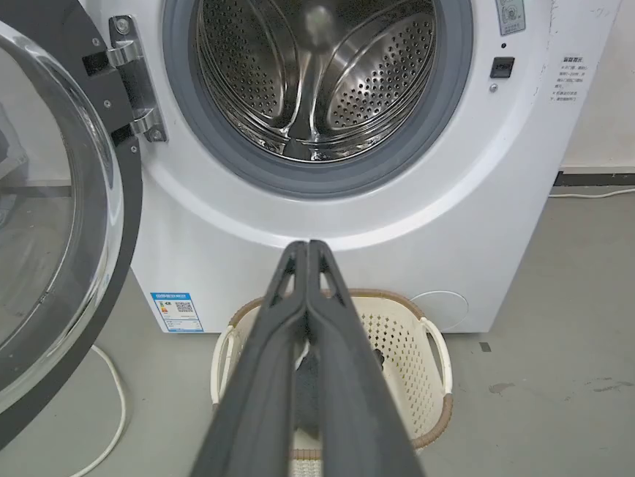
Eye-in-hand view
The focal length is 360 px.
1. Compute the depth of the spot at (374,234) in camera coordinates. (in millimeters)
523 millimeters.
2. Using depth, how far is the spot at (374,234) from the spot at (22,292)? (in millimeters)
412 millimeters.
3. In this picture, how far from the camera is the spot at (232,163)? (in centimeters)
47.0 centimeters.
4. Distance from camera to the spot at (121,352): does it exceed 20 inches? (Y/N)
Y.
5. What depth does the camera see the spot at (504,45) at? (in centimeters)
37.0 centimeters.
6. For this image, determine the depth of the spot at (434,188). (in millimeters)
480 millimeters.
